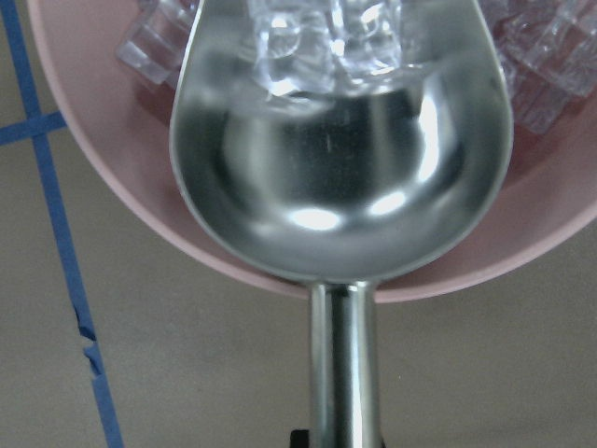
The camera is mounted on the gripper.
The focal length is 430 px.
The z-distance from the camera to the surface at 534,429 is 21.5 cm.
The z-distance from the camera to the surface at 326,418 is 10.3 cm.
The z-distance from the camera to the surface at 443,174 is 12.5 cm.
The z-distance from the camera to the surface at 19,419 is 26.2 cm.
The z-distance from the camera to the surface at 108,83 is 15.3 cm.
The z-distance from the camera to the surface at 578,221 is 11.8 cm.
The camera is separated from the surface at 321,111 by 13.1 cm.
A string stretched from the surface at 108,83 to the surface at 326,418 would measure 13.1 cm.
